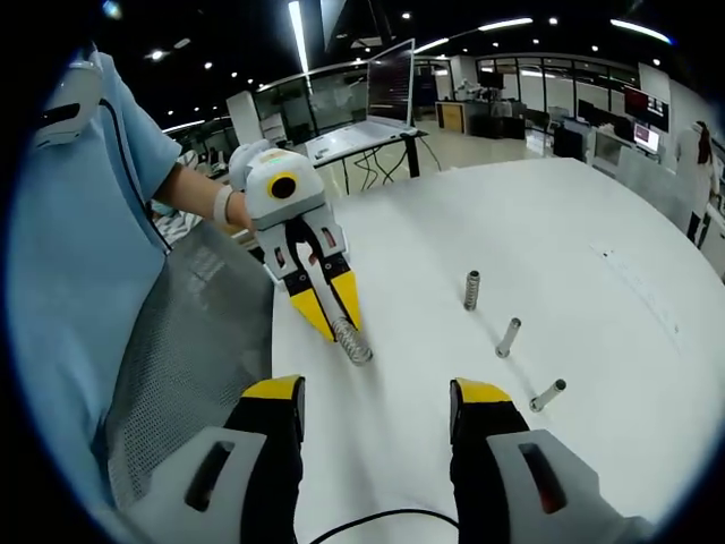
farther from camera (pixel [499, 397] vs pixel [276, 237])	Pixel [276, 237]
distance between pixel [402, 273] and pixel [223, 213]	0.266 m
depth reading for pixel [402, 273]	0.357 m
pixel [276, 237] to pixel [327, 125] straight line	5.951 m
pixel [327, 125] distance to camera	4.849 m
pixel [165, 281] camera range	0.224 m
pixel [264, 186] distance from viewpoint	0.178 m
